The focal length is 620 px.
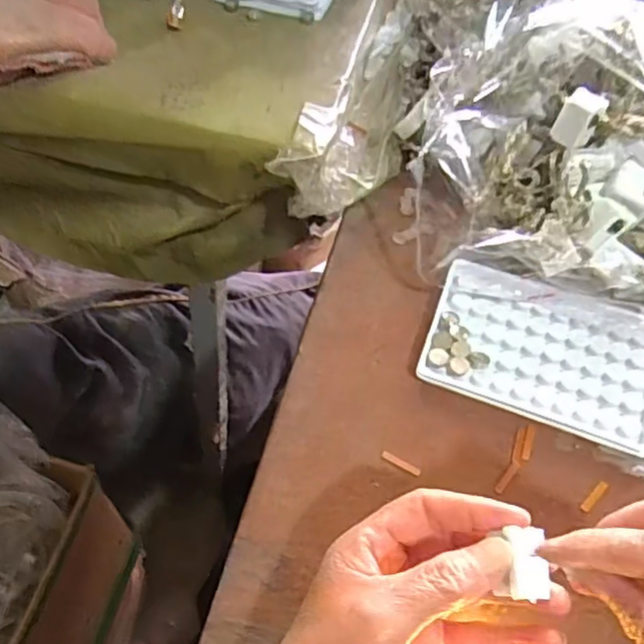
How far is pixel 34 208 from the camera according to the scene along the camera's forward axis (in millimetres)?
520

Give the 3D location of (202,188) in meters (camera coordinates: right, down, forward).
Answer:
(-0.085, -0.091, 0.439)

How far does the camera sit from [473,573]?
23.1 cm

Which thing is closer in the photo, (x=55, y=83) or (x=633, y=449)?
(x=633, y=449)

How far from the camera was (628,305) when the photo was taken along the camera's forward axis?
0.409 m

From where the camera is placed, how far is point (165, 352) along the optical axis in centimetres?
79.6

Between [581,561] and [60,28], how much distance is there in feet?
1.458

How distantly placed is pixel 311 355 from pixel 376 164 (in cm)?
16.9

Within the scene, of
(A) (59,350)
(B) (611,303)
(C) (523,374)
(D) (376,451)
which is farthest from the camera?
(A) (59,350)

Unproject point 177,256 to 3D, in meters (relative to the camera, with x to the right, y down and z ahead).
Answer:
(-0.123, -0.054, 0.519)

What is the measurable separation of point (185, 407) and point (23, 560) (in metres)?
0.382

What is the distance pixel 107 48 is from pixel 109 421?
0.479 metres

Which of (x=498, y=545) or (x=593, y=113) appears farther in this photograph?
(x=593, y=113)

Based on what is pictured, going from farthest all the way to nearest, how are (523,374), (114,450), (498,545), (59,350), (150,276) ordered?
(114,450) > (59,350) > (150,276) > (523,374) > (498,545)

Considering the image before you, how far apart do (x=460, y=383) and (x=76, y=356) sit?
0.525 m

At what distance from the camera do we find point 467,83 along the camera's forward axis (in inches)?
18.07

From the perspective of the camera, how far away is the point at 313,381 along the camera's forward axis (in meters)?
0.356

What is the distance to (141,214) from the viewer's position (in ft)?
1.622

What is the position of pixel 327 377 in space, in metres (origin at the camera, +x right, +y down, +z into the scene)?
(0.002, 0.033, 0.358)

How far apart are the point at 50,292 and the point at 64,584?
0.537m

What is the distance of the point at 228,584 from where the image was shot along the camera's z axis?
28.3 cm

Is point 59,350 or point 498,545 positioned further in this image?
point 59,350

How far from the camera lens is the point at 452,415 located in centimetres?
35.8
